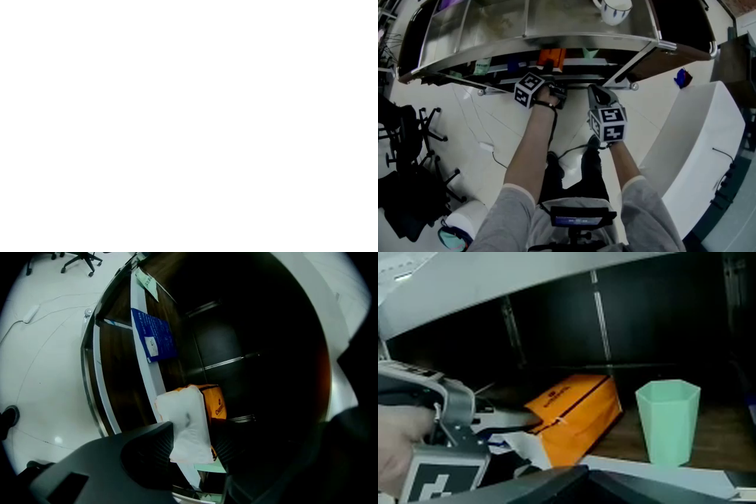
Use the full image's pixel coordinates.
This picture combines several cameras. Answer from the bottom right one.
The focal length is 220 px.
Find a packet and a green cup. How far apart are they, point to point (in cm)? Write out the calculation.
Packet: pixel (567, 406), depth ≈ 29.0 cm
Green cup: pixel (668, 421), depth ≈ 22.3 cm
Offset across the image ≈ 11.4 cm
Depth offset = 29.0 - 22.3 = 6.7 cm
Straight-line distance = sqrt(offset across the image^2 + depth offset^2) = sqrt(11.4^2 + 6.7^2) = 13.2 cm
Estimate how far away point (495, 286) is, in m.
0.194
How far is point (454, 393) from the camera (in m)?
0.160
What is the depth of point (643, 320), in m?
0.591
